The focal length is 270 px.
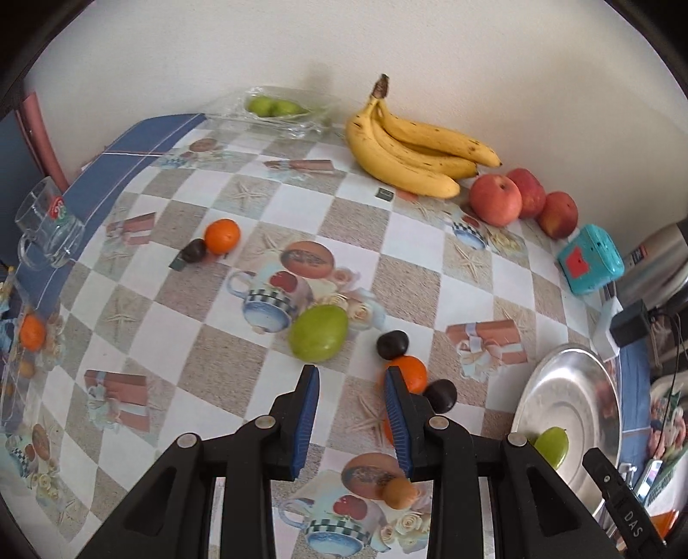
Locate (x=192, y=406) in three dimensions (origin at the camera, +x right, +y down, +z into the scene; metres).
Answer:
(-0.127, 0.085, 0.177)

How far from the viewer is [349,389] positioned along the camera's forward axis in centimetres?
20.3

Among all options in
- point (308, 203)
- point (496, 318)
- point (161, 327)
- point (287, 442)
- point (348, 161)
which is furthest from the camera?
point (348, 161)

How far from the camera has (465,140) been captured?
11.28 inches

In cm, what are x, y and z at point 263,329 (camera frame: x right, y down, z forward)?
(-7.2, 2.3, 21.6)

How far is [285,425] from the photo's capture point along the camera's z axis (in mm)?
74

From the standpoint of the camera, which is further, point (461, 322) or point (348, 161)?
point (348, 161)

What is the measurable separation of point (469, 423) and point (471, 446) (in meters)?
0.167

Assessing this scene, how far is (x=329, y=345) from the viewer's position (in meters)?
0.188

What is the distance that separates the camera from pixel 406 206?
0.974 feet

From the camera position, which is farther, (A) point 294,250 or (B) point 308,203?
(B) point 308,203

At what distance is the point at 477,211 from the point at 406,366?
24.0 centimetres

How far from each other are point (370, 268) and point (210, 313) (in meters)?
0.156

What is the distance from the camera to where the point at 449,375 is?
0.713 ft

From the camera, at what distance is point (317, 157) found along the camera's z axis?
1.073 ft

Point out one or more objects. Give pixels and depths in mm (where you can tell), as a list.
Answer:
- green mango (318, 333): 186 mm
- small brown fruit (399, 493): 153 mm
- glass mug (48, 230)

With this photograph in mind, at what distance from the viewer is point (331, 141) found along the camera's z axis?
0.353m

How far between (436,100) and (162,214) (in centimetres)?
42.0
